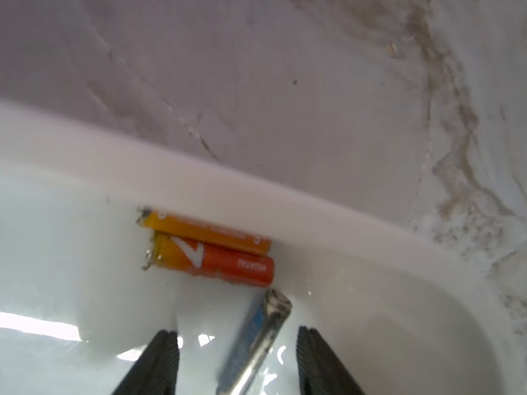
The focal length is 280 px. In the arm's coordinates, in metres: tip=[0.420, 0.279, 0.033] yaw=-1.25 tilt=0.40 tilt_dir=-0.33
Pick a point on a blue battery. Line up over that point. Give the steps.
Blue battery: at (254, 351)
Where the gripper would land: (233, 323)
Gap right in the image ≈ 0.009 m
Gap up in the image ≈ -0.012 m
Image right, in the arm's axes = (cos(yaw), sin(yaw)) = (cos(-1.25), sin(-1.25)) = (0.315, -0.949)
Image up, in the arm's axes = (-sin(yaw), cos(yaw)) = (0.949, 0.315)
Move = gap right · image right + gap up · image up = 0.009 · (0.315, -0.949) + (-0.012) · (0.949, 0.315) = (-0.009, -0.012) m
Target = tip + move = (0.420, 0.279) + (-0.009, -0.012) = (0.411, 0.267) m
Distance to move = √((-0.009)² + (-0.012)²) = 0.015 m
Lined up already (within 0.02 m)? 0.015 < 0.02, so yes
